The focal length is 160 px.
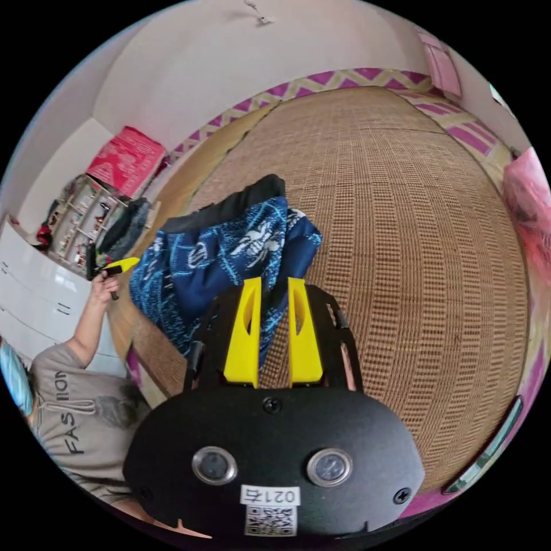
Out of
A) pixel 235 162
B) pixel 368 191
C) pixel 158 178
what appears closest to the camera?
pixel 368 191

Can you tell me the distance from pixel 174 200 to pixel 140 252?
0.935 feet

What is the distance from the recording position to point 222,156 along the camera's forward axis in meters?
0.582

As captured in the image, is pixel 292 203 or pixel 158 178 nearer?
pixel 292 203

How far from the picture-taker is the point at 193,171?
2.311 ft

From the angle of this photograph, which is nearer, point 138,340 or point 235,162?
point 138,340

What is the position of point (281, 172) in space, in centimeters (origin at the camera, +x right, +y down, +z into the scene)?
(0.8, -24.8, 32.2)

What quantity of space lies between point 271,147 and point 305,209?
0.356 metres

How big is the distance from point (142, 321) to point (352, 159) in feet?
2.077

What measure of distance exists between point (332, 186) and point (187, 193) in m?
0.598

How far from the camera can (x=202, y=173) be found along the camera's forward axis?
0.601m

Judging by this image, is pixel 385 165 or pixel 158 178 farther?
pixel 158 178

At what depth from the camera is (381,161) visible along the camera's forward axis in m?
0.215

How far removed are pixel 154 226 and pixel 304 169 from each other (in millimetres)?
706

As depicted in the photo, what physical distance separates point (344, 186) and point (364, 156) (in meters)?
0.108

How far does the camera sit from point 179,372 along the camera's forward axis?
0.233 m

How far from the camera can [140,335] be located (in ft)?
1.079

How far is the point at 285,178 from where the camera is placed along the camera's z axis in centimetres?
30.6

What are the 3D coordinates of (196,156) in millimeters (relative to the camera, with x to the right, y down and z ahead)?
(-626, -954, 935)

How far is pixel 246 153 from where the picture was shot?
0.480 metres

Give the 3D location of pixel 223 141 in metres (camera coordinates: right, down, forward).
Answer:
(-0.347, -0.888, 0.768)

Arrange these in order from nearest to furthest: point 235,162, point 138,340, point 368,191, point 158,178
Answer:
1. point 368,191
2. point 138,340
3. point 235,162
4. point 158,178

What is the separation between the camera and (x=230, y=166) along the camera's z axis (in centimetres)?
48.2
